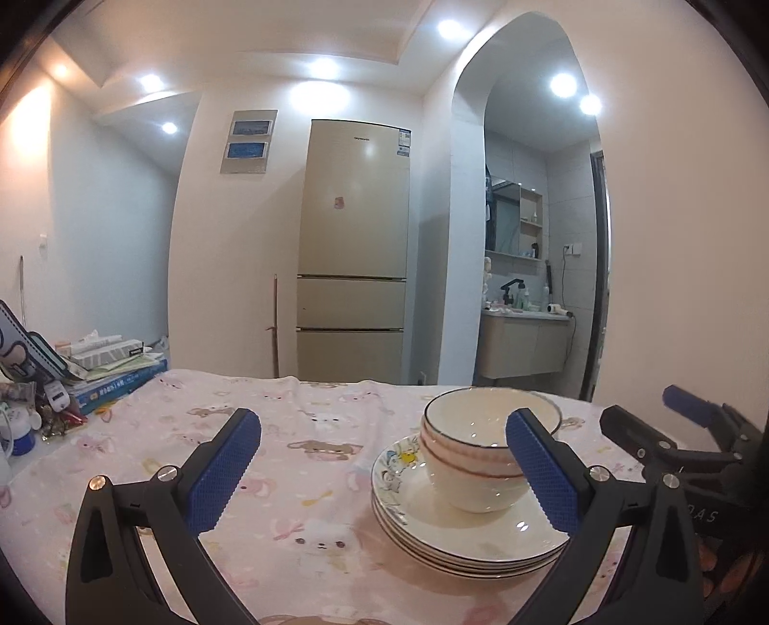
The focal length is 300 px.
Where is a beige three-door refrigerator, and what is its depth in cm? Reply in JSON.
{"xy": [351, 289], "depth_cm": 136.9}
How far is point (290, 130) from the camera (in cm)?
160.8
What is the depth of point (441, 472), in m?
0.196
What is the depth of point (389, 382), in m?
1.481
